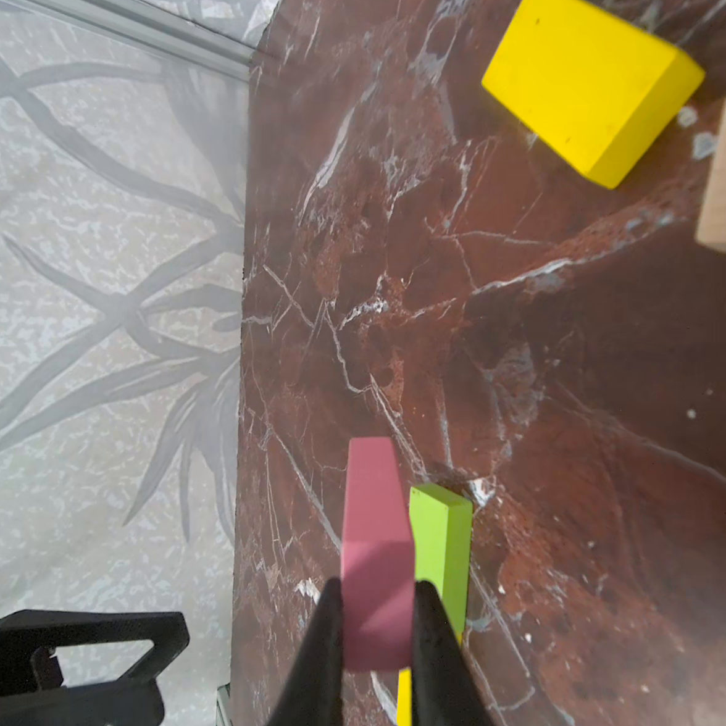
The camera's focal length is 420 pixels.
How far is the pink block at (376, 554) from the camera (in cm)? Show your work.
Actual span ~ 1.5 cm
Opposite edges: (341, 554), (413, 554)
Span in the image = 413 - 341 = 72 px
Depth = focal length * actual span / span in the image = 420 * 1.5 / 72 = 8.8 cm
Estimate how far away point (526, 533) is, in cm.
14.4
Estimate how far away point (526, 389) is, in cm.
14.5
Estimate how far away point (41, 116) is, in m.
0.42
